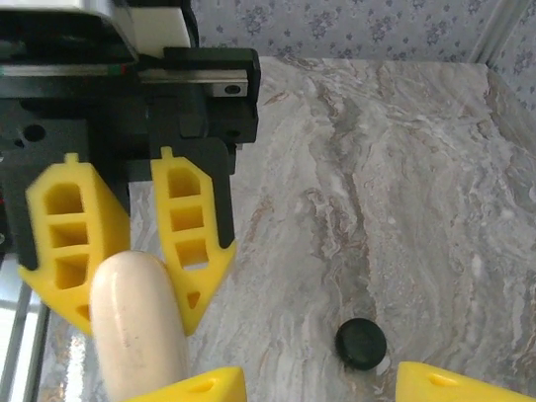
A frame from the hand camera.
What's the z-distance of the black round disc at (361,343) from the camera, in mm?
Along the camera's viewing axis, the black round disc at (361,343) is 359 mm out.
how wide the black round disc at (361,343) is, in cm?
The width across the black round disc at (361,343) works out to 4.8 cm.
